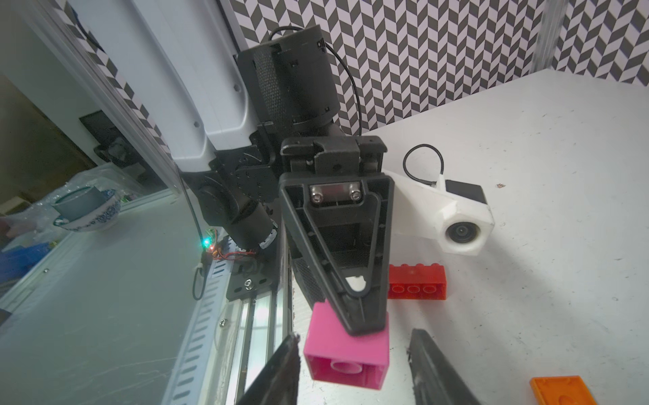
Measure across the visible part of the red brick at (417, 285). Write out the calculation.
Actual size ≈ 3.5 cm
Opposite edges: (417, 299), (418, 264)
Size in the image = √((418 − 417)² + (299 − 264)²) = 35 px
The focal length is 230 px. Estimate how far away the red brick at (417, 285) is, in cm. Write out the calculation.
Distance = focal length × actual size / size in the image = 230 × 3.5 / 35 = 23.0 cm
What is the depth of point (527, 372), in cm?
17.6
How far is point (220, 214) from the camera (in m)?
0.267
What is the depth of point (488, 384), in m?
0.176
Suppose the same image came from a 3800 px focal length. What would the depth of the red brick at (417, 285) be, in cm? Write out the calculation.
Distance = focal length × actual size / size in the image = 3800 × 3.5 / 35 = 380.0 cm
